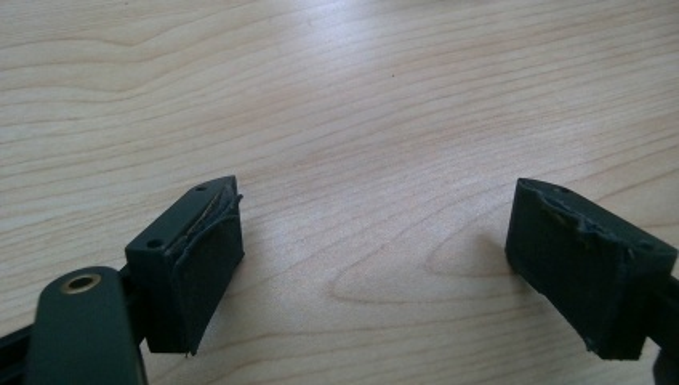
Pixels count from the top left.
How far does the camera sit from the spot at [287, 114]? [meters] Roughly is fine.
0.13 m.
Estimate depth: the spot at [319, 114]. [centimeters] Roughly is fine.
12 cm.
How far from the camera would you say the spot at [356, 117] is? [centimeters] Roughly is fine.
12 cm.
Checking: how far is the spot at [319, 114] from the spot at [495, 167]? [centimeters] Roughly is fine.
6 cm.
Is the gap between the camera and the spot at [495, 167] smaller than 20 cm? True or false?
True.
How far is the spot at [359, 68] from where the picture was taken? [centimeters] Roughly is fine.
13 cm.
